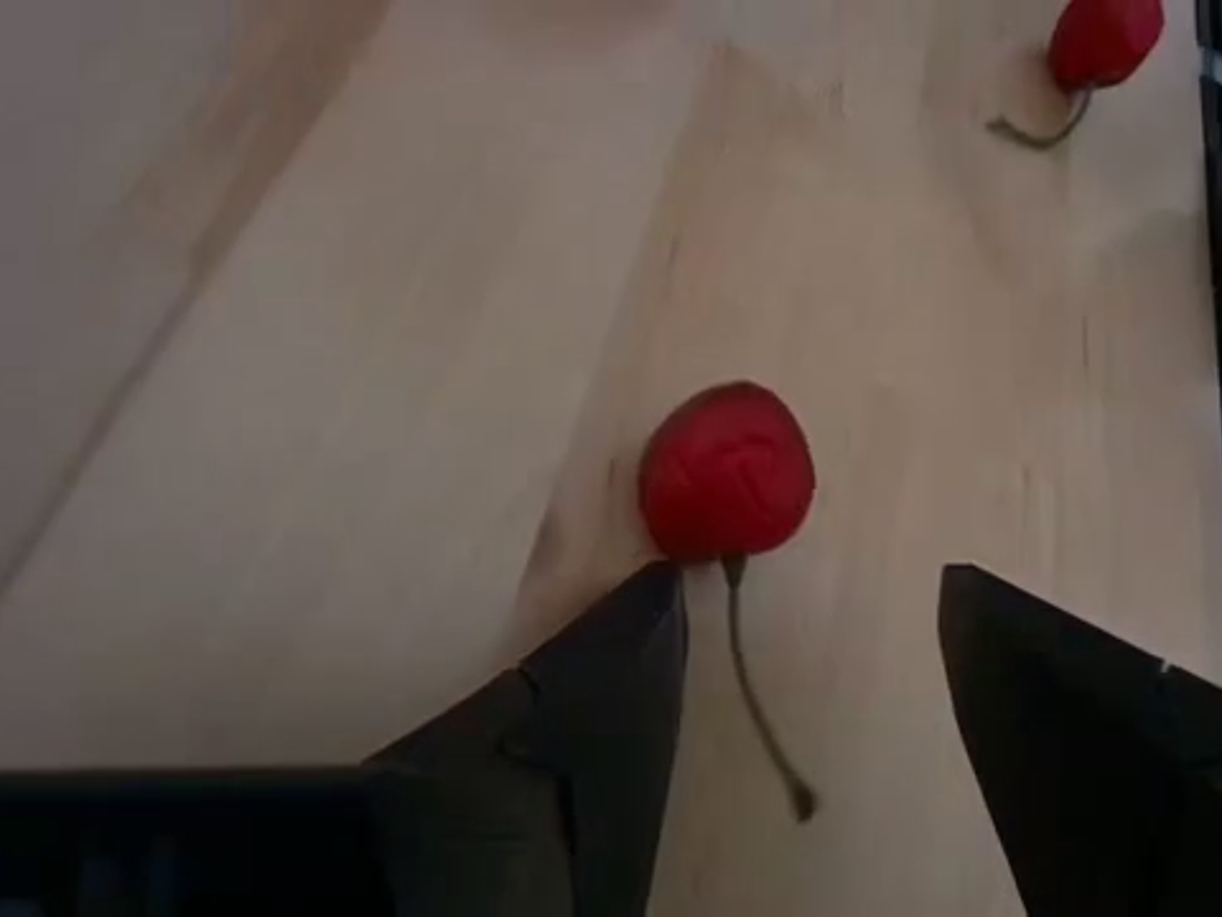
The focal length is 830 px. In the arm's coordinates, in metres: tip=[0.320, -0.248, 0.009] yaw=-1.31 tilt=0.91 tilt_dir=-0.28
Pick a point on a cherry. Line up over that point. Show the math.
Cherry: pixel (729, 472)
Where the gripper would land: (757, 627)
Gap right in the picture: about -0.015 m
Gap up in the picture: about 0.015 m
Picture right, in the arm's axes = (cos(yaw), sin(yaw)) = (cos(-1.31), sin(-1.31)) = (0.258, -0.966)
Picture up, in the arm's axes = (-sin(yaw), cos(yaw)) = (0.966, 0.258)
Move = gap right * picture right + gap up * picture up = -0.015 * (0.258, -0.966) + 0.015 * (0.966, 0.258) = (0.011, 0.018) m
Target = tip + move = (0.320, -0.248) + (0.011, 0.018) = (0.331, -0.230) m
Distance to move = sqrt(0.011^2 + 0.018^2) = 0.021 m
Already lined up (within 0.02 m)? 0.021 >= 0.02, so no
